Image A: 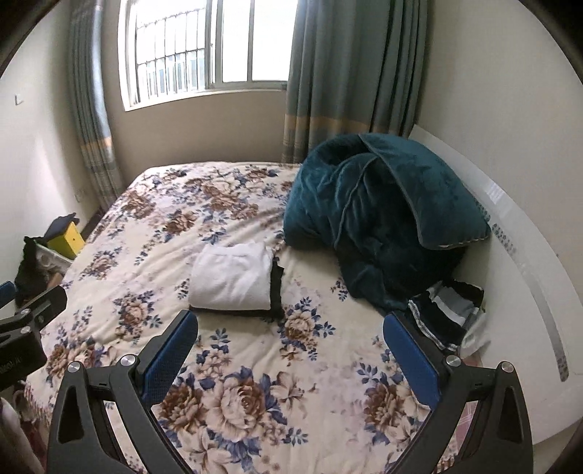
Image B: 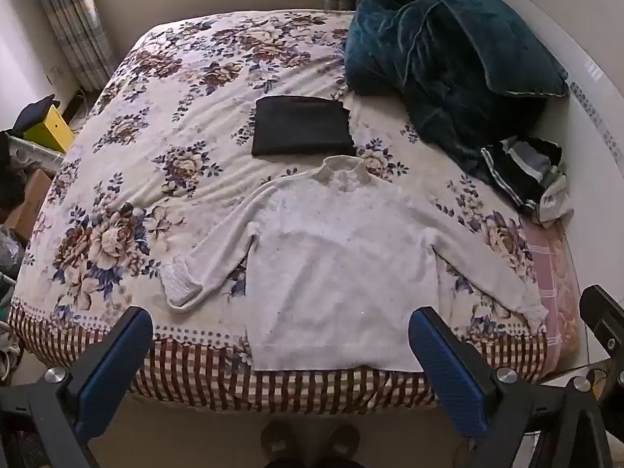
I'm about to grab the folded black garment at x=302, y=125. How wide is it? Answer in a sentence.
To fit around the folded black garment at x=302, y=125, the fingers should spread 28.5cm.
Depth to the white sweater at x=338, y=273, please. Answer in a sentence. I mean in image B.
The depth of the white sweater at x=338, y=273 is 70.4cm.
